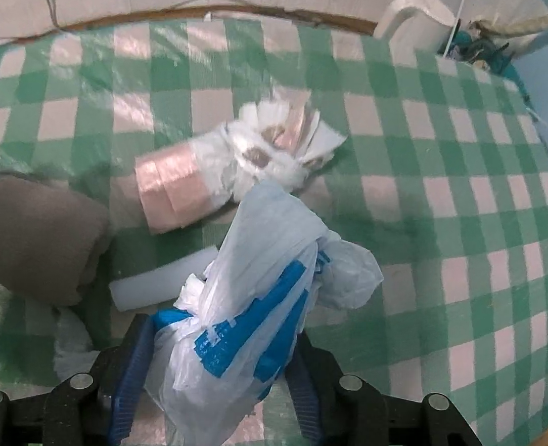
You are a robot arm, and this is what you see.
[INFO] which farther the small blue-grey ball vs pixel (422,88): not in frame
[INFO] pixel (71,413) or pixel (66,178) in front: pixel (71,413)
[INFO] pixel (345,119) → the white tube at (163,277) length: 175 millimeters
